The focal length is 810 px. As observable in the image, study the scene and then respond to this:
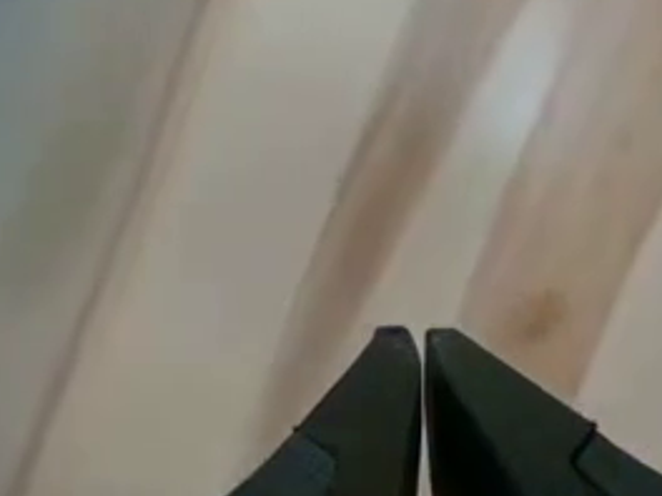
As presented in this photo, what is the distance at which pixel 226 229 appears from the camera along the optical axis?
0.232 meters

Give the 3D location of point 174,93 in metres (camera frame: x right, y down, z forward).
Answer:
(-0.044, -0.043, 0.227)

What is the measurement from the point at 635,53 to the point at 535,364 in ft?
0.303

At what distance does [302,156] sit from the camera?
8.99 inches

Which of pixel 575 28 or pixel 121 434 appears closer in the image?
pixel 575 28

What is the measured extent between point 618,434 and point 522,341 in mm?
40

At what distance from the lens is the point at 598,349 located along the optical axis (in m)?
0.234

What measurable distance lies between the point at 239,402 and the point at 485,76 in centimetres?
11.7

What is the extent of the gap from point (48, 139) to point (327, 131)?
79mm

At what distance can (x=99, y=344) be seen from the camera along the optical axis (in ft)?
0.780

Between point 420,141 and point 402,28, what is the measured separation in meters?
0.032

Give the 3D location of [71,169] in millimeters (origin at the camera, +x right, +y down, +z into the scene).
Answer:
(-73, -23, 231)

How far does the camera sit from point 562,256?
230mm

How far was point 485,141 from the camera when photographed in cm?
22.6

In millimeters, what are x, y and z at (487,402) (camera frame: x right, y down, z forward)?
(16, 15, 82)

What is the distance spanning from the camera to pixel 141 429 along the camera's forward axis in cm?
24.1

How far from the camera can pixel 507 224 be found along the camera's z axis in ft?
0.753

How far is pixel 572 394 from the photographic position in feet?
0.775

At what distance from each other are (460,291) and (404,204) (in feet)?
0.098
